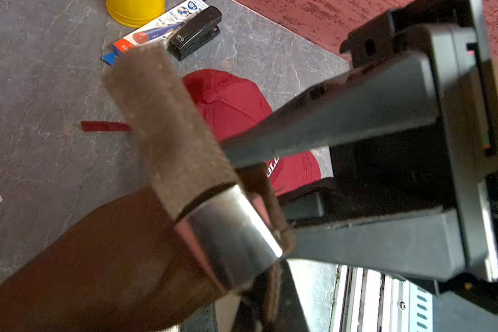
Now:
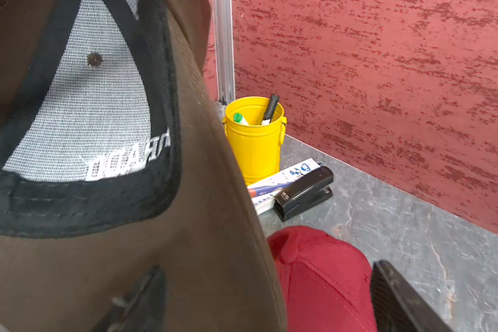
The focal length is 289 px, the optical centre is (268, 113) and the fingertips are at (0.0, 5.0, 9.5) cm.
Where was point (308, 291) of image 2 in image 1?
[226, 118]
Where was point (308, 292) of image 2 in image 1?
[226, 119]
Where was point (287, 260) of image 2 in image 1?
[208, 101]
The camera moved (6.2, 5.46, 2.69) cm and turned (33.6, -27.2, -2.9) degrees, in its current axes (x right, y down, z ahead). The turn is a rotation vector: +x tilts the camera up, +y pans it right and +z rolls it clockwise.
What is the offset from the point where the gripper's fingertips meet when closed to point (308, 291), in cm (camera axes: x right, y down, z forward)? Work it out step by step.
Match in image 1: (226, 118)
Lens distortion: small
Corrected for the turn = (226, 118) rotated by (-33.6, 27.2, 2.9) degrees = (373, 323)
Parallax in x = 373 - 308 = 65 px
Pixels from centre = 373 - 268 = 105 px
Depth = (focal length × move right - pixels from centre × move ahead) / parallax = (289 × 6.2 - 105 × 2.69) / 65 = (1791.8 - 282.45) / 65 = 1509.35 / 65 = 23.2 cm
Right of the camera ≈ 3.2 cm
Down from the camera ≈ 13.4 cm
From the fingertips = (right, down, depth) - fingertips = (3.2, 13.4, 23.2) - (0.0, 5.0, 9.5) = (3.2, 8.4, 13.7) cm
If I closed now, would that point be between the fingertips? no
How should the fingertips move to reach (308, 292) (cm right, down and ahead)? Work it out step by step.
Match in image 1: (226, 119)
Lens distortion: small
Corrected for the turn = (226, 119) rotated by (-33.6, 27.2, 2.9) degrees = (373, 325)
Parallax in x = 373 - 308 = 65 px
Pixels from centre = 373 - 268 = 105 px
Depth = (focal length × move right - pixels from centre × move ahead) / parallax = (289 × 6.2 - 105 × 2.69) / 65 = (1791.8 - 282.45) / 65 = 1509.35 / 65 = 23.2 cm
Right of the camera ≈ 3.3 cm
Down from the camera ≈ 13.5 cm
From the fingertips = (right, down, depth) - fingertips = (3.3, 13.5, 23.2) - (0.0, 5.0, 9.5) = (3.3, 8.5, 13.7) cm
If I closed now, would that point be between the fingertips? no
